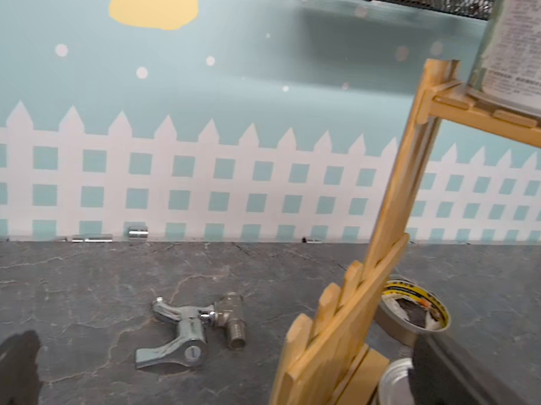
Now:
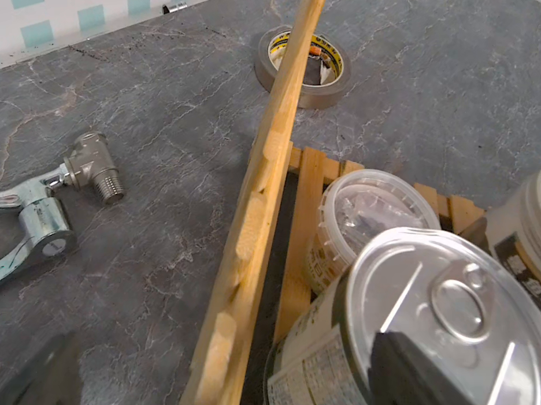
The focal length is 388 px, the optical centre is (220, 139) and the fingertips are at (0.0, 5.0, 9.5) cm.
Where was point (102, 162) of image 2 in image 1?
[237, 313]
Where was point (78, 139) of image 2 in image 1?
[226, 294]
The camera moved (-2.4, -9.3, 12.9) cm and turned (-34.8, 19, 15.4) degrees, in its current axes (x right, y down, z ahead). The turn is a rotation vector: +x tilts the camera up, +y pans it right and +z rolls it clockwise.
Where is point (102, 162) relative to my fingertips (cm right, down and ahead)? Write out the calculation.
Same point in image 1: (237, 313)
Lens distortion: small, but non-square pixels can throw off triangulation
Depth by eye ≈ 28.7 cm
Right of the camera = (x - centre x) * depth / focal length = (102 - 220) * 28.7 / 388 = -8.7 cm
Down from the camera = (y - centre y) * depth / focal length = (162 - 139) * 28.7 / 388 = 1.7 cm
Offset = (right, down, depth) - fingertips = (-8.7, 1.7, 28.7) - (0.0, 5.0, 9.5) = (-8.7, -3.3, 19.2) cm
Would closing now pinch that exact spot? no
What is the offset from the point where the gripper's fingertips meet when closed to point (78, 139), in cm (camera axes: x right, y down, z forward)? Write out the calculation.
Same point in image 1: (226, 294)
Lens distortion: small, but non-square pixels can throw off triangulation
Depth by eye ≈ 29.2 cm
Right of the camera = (x - centre x) * depth / focal length = (78 - 220) * 29.2 / 388 = -10.7 cm
Down from the camera = (y - centre y) * depth / focal length = (139 - 139) * 29.2 / 388 = 0.0 cm
Offset = (right, down, depth) - fingertips = (-10.7, 0.0, 29.2) - (0.0, 5.0, 9.5) = (-10.7, -5.0, 19.7) cm
Would closing now pinch that exact spot? no
